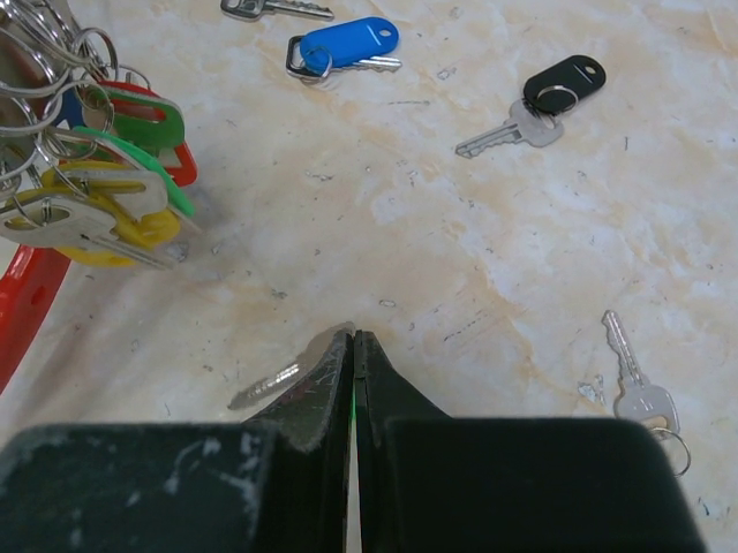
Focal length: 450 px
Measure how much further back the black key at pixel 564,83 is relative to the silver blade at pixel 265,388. 1.8 inches
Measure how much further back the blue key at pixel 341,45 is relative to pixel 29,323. 2.6 inches
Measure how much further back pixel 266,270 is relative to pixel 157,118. 2.0 inches
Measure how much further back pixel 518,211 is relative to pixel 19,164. 3.9 inches
